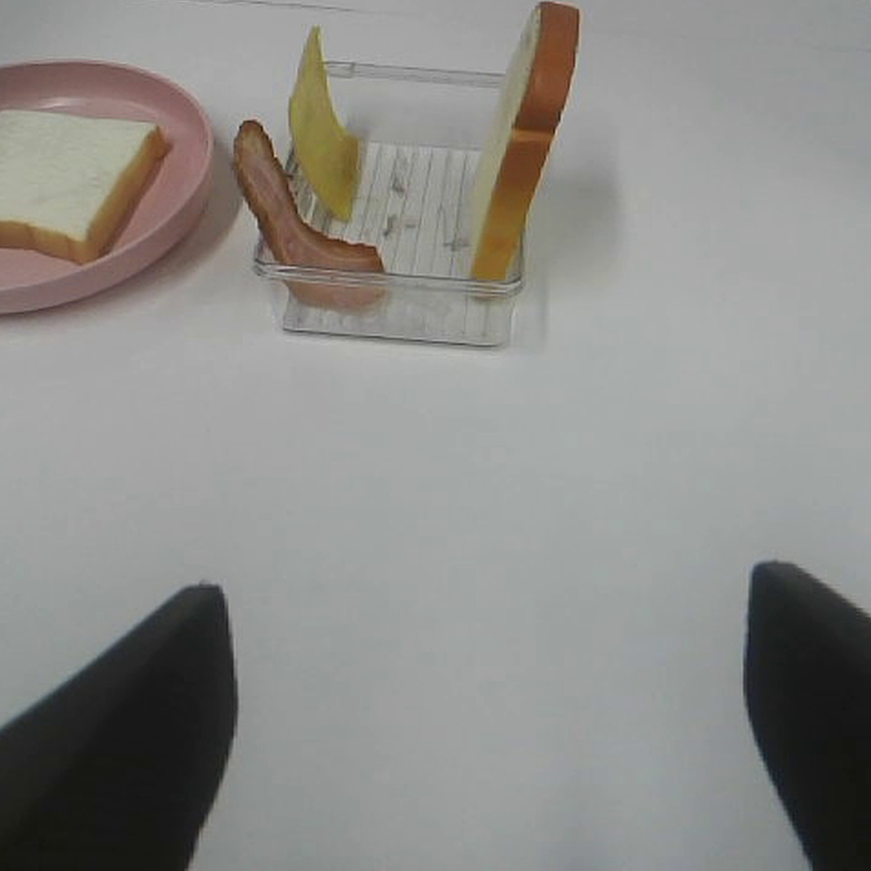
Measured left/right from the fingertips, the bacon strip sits 3.3 inches left.
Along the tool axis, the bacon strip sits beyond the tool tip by 14.1 inches.
